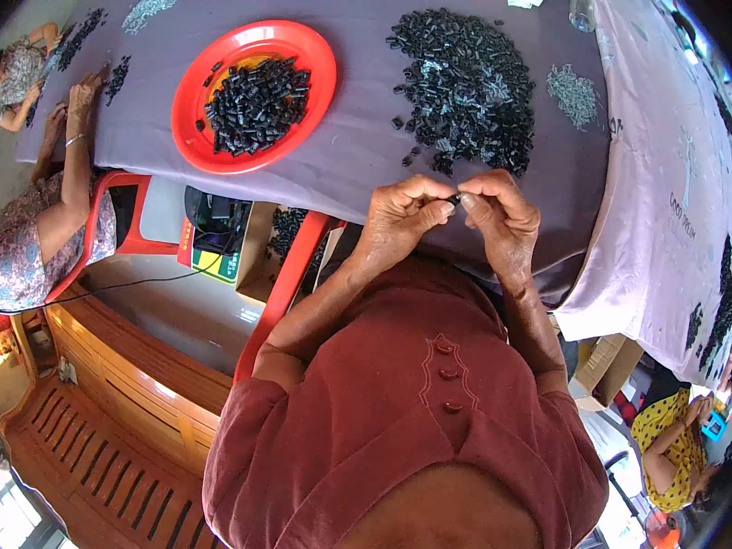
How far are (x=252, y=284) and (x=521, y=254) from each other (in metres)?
0.81

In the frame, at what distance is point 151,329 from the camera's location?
94.0cm

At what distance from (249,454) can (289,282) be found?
0.902 ft

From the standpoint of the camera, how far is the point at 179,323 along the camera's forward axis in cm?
99.7

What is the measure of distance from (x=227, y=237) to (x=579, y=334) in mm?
1034

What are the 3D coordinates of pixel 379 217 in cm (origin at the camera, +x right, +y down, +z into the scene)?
(1.3, -5.2, 25.4)

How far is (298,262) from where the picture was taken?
401 millimetres

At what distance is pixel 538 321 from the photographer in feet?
0.96

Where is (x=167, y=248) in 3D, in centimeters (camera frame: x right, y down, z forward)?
(-69.4, -9.8, 80.5)

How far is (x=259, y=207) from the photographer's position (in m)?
0.80

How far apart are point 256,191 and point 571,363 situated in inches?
40.46

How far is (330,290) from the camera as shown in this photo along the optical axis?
0.30m

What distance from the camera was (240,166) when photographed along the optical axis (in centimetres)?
33.8

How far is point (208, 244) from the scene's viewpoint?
31.42 inches

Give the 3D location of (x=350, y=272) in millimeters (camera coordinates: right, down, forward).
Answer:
(-15, -2, 281)

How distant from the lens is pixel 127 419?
697 mm
